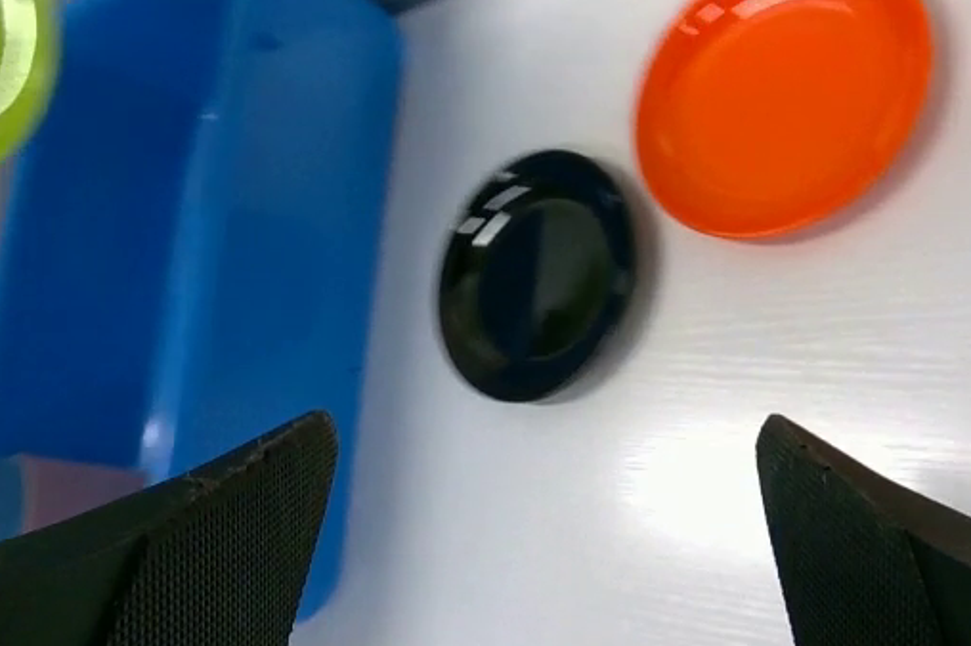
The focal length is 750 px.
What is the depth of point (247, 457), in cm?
11.6
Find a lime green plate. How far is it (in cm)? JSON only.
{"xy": [2, 35], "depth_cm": 35.8}
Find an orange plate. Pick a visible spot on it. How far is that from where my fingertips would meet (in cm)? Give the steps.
Where the fingertips would meet: at (543, 431), depth ~ 14.9 cm
Orange plate: at (782, 92), depth ~ 36.9 cm
Forward = object depth - fingertip depth = 36.9 - 14.9 = 22.0 cm
Right of the fingertips ~ 10.9 cm
Down from the fingertips ~ -13.9 cm
Distance = sqrt(forward**2 + right**2 + down**2) = sqrt(22.0**2 + 10.9**2 + (-13.9)**2) = 28.2 cm
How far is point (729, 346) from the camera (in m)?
0.37
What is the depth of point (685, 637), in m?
0.35
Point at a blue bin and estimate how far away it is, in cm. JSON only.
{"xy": [125, 306], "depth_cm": 69.3}
